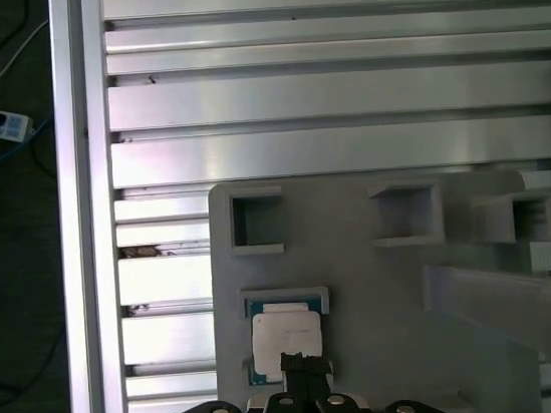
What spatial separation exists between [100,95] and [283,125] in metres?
0.128

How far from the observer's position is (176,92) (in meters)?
0.277

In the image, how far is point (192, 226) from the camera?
271 millimetres

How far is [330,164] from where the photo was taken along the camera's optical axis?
0.275m

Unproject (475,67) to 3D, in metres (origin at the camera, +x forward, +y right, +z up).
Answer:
(0.283, 0.143, 0.099)

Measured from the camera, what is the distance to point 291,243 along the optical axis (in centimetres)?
26.5

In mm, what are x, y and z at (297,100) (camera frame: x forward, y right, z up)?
(278, 15, 73)

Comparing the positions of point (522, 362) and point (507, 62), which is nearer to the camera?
point (522, 362)

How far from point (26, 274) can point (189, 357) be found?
1016 mm

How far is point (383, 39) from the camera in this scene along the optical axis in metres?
0.285

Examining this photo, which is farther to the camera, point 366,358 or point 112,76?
point 112,76

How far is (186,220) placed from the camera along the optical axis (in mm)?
272

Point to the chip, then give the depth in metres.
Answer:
[284, 338], 0.245 metres

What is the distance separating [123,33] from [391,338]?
279 millimetres

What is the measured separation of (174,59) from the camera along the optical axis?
0.918 feet

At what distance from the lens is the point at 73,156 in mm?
273

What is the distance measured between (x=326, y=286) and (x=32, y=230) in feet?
3.503
